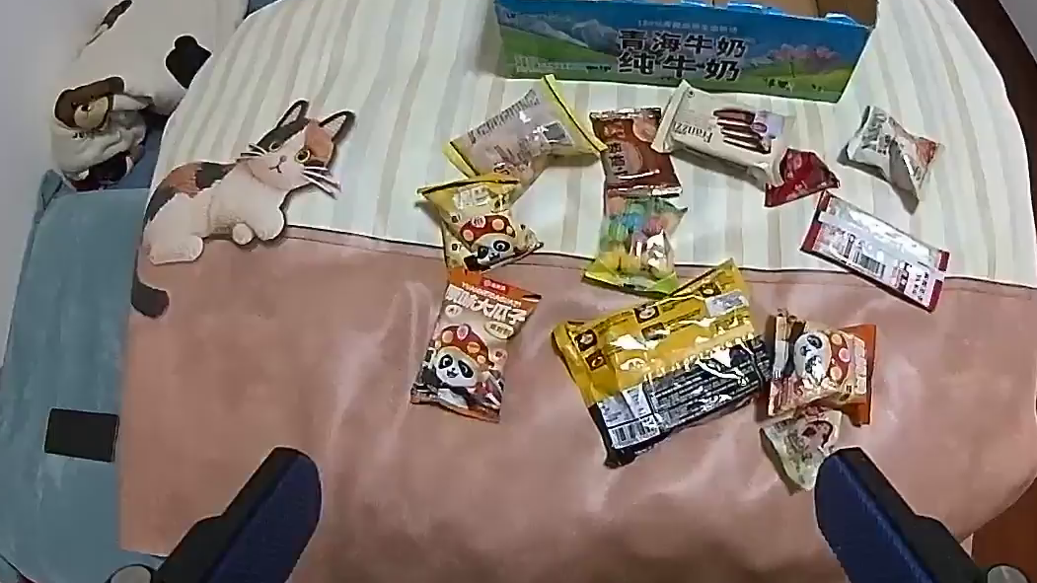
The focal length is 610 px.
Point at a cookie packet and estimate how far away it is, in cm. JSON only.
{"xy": [481, 319], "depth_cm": 46.0}
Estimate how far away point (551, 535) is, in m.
0.426
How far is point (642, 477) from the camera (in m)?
0.438
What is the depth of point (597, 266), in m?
0.484
